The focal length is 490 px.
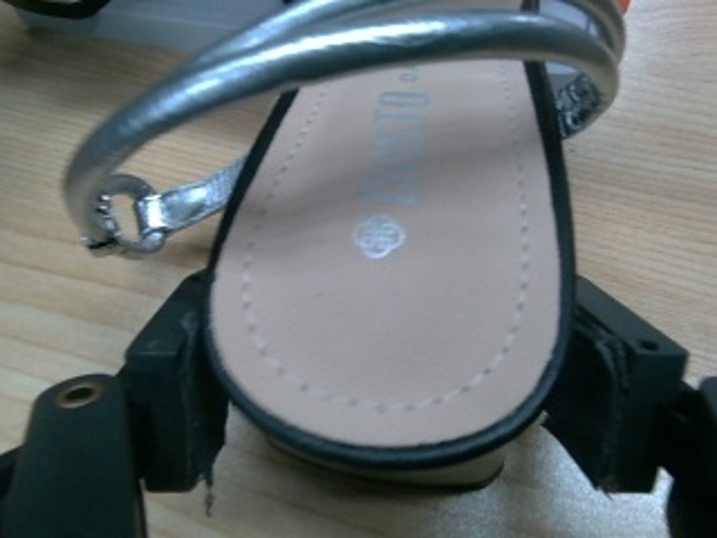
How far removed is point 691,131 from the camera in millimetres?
146

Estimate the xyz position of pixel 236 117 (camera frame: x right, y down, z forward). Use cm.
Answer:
(-4.1, -5.0, 16.0)

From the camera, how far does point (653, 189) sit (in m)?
0.137

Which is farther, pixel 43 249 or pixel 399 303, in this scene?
pixel 43 249

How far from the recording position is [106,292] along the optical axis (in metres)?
0.129

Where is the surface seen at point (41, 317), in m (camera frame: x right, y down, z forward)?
(-0.085, 0.013, 0.126)

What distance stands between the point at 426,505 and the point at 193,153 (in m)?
0.121

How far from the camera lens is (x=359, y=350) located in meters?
0.060

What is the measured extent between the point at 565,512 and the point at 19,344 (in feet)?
0.444

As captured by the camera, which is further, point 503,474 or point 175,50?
point 175,50

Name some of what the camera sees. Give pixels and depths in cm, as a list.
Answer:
- insole (390,258): 6.7 cm

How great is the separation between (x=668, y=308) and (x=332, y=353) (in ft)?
0.318

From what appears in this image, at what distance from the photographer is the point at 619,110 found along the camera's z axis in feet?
0.498

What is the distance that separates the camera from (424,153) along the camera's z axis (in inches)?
3.01

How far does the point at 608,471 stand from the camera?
0.068 m

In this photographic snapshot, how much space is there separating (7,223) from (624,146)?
18.6 cm

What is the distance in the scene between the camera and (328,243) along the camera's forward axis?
69mm

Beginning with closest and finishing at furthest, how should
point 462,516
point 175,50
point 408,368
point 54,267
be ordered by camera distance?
1. point 408,368
2. point 462,516
3. point 54,267
4. point 175,50
